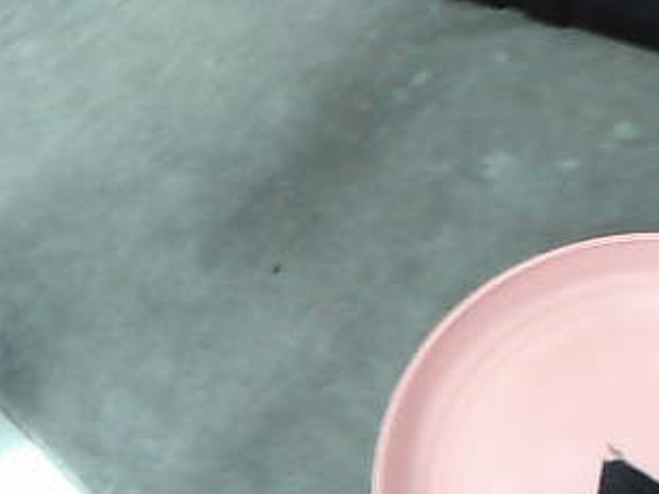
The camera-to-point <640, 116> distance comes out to 47.1cm.
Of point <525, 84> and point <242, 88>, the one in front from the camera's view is point <525, 84>.
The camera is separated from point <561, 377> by 40.9cm.
